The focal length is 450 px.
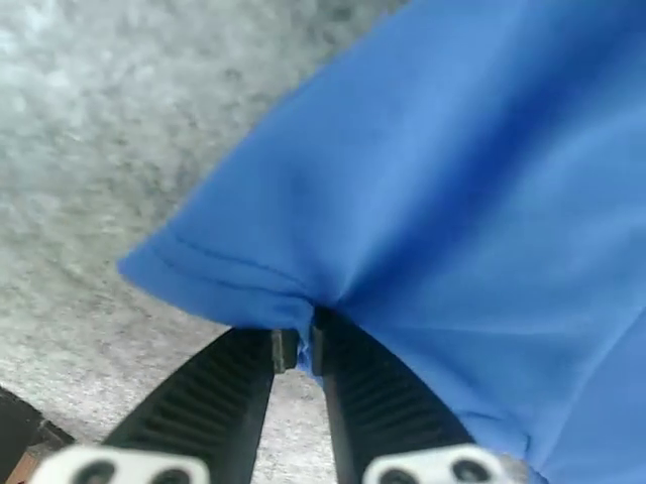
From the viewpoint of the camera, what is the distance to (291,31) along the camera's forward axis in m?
0.072

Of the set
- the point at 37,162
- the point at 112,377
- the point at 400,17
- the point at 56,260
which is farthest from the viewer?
the point at 112,377

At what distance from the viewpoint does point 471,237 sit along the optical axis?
0.093 meters

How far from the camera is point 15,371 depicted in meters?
0.167

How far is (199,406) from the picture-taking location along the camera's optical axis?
0.090 m

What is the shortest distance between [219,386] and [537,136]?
78 mm

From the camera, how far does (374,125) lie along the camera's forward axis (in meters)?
0.078

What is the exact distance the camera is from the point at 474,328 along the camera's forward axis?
0.366 feet

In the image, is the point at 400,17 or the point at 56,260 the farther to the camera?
the point at 56,260

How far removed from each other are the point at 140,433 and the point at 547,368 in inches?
3.82

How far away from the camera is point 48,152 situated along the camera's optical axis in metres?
0.095

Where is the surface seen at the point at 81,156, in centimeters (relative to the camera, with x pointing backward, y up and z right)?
(-9.5, 1.8, -5.3)

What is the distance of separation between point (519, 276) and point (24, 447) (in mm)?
209

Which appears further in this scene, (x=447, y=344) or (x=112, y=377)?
(x=112, y=377)

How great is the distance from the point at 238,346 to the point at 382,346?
34 millimetres

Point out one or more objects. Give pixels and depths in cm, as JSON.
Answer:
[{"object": "blue shirt", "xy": [454, 202], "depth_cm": 8.9}]

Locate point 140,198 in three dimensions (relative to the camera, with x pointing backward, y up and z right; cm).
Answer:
(-10.2, 1.0, -4.3)

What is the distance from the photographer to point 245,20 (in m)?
0.072
